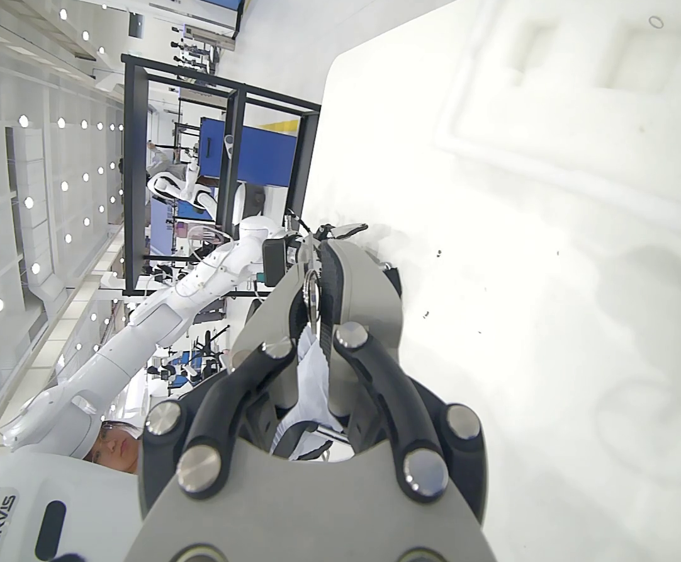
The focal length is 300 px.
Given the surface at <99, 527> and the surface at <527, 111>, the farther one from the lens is the surface at <99, 527>.
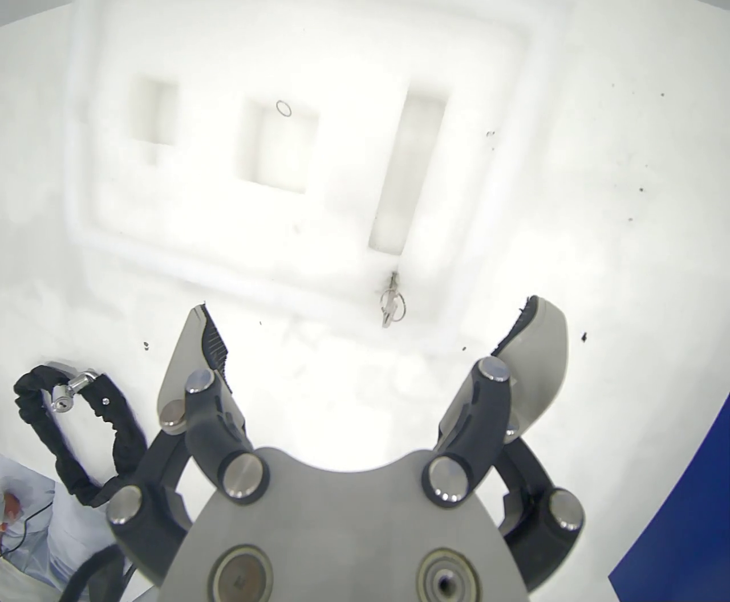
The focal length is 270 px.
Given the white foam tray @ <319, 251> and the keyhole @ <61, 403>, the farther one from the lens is the keyhole.
